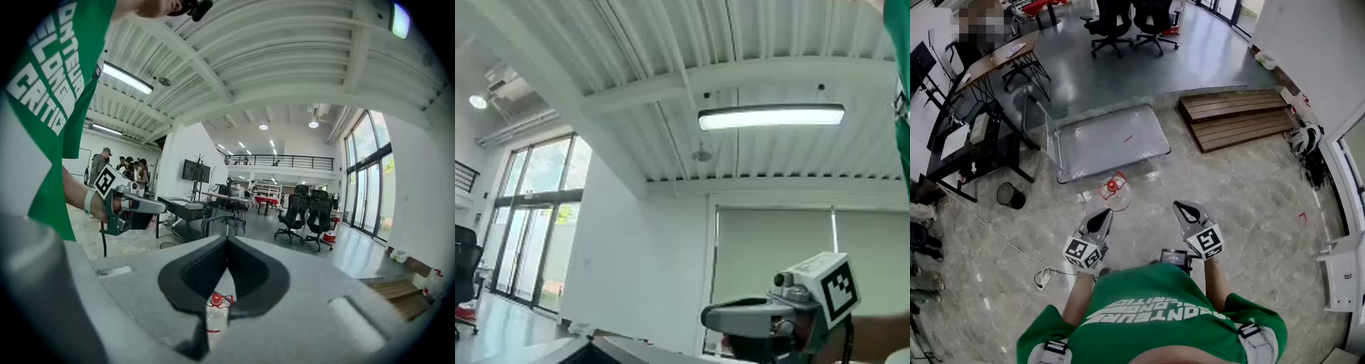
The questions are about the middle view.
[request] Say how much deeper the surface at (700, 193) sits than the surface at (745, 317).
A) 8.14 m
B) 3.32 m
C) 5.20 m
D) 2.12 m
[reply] B
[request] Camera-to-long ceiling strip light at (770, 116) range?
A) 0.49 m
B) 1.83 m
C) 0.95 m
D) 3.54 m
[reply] B
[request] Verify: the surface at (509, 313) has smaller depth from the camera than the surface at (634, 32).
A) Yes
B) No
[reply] B
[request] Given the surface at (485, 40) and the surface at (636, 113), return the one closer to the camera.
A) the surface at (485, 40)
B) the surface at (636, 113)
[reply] A
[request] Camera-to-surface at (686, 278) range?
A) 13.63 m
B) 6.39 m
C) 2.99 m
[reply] C
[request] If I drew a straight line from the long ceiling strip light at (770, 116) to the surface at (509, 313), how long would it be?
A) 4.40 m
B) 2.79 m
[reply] A
